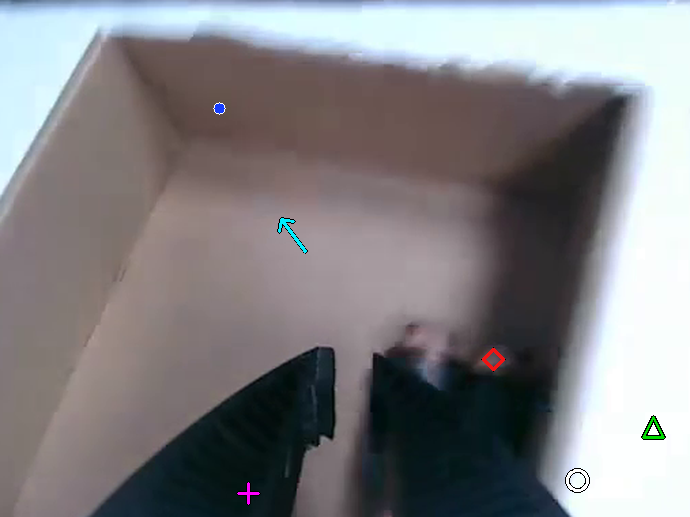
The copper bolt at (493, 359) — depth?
7.0 inches or so.
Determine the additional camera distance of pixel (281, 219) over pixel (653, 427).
Approximately 2.2 inches.
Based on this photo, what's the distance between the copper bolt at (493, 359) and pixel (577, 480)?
Around 1.6 inches, point to point.
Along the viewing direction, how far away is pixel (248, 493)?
I'd estimate 3.6 inches.
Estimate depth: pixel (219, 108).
Maybe 8.6 inches.
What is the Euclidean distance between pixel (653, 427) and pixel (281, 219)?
The distance is about 5.4 inches.
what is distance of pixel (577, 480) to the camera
I'd say 6.5 inches.
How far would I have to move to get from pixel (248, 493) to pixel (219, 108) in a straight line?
I get 6.1 inches.
